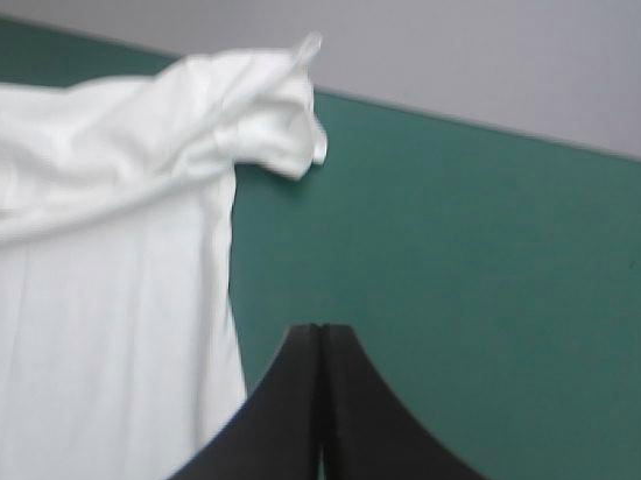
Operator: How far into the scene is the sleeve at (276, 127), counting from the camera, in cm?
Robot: About 45.4 cm
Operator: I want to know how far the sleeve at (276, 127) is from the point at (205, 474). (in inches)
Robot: About 15.8 in
